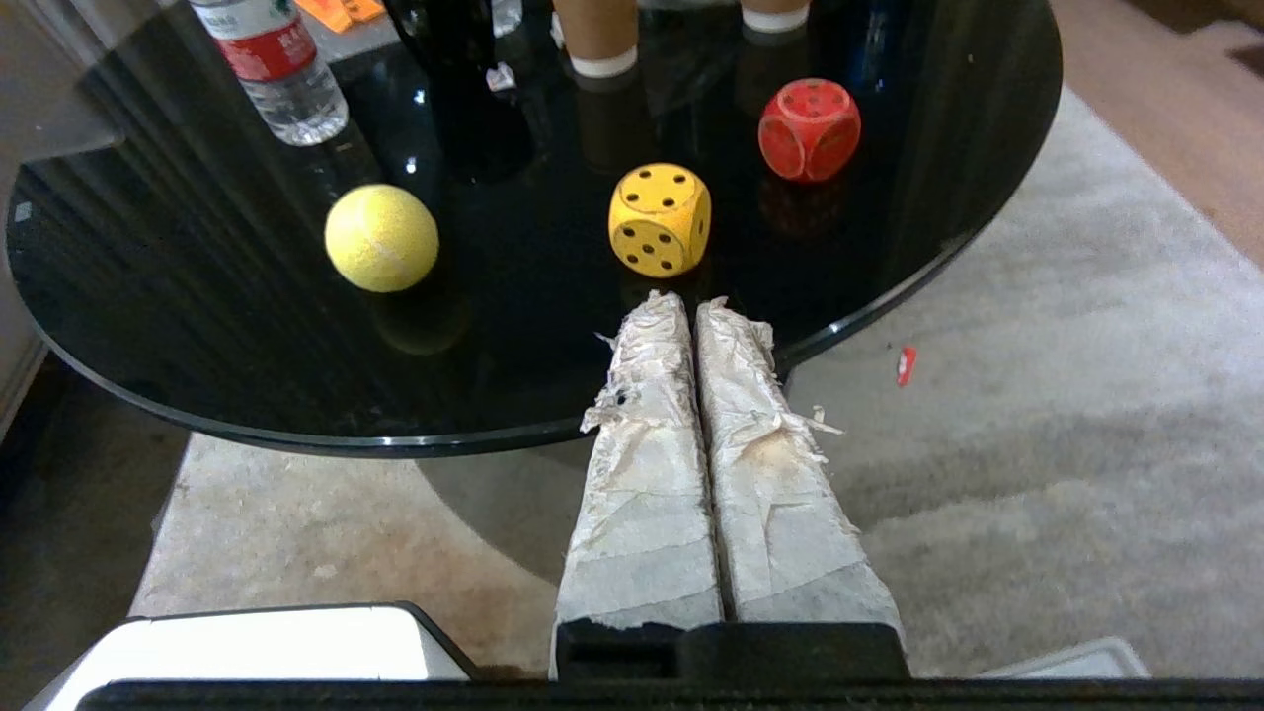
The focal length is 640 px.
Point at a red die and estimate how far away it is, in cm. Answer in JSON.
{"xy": [810, 128], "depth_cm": 38.8}
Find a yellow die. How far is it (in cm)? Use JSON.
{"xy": [660, 219], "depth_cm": 34.8}
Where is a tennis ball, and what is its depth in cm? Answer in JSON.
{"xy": [380, 238], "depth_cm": 35.9}
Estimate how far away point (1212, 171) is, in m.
0.93
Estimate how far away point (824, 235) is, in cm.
39.2
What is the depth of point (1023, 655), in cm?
60.6
